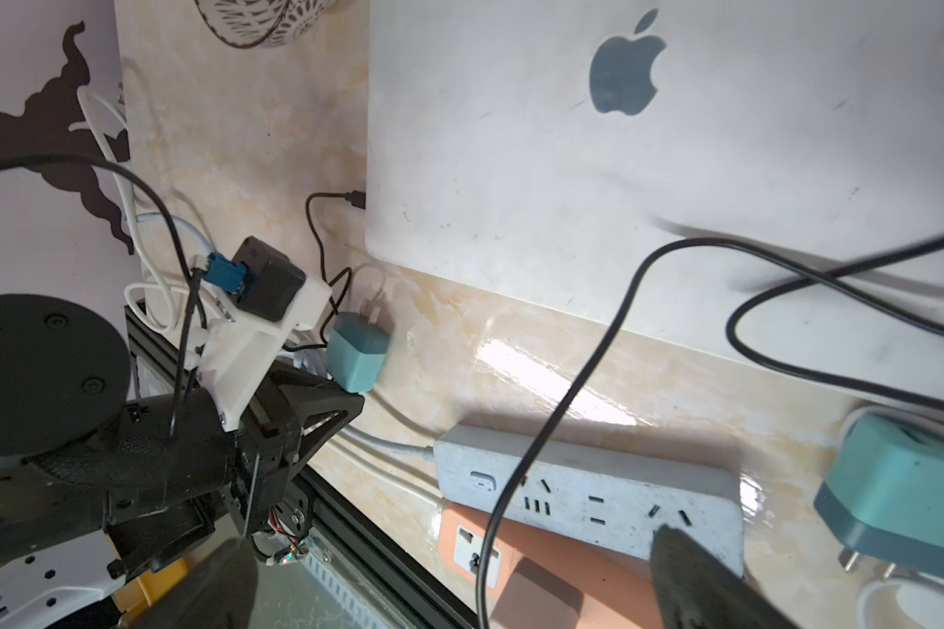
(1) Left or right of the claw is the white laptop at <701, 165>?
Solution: right
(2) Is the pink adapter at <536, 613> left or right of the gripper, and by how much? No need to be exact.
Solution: right 5 cm
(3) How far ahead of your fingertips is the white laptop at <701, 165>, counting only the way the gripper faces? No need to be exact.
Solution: 12 cm
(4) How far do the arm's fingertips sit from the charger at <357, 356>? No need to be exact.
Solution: 21 cm
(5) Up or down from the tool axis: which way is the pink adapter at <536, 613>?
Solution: down
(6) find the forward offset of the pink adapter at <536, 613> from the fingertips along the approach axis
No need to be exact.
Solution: 7 cm
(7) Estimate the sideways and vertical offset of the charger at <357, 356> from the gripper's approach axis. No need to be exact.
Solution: left 7 cm and down 6 cm
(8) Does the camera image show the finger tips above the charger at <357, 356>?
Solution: no
